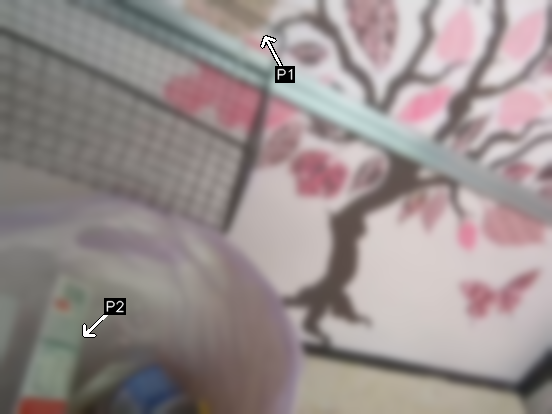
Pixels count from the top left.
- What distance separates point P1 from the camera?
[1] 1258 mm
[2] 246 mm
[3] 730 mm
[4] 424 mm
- 4
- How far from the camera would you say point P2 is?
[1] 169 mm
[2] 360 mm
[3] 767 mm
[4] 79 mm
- 2
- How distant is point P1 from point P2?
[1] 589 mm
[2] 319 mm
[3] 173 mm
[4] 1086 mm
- 2
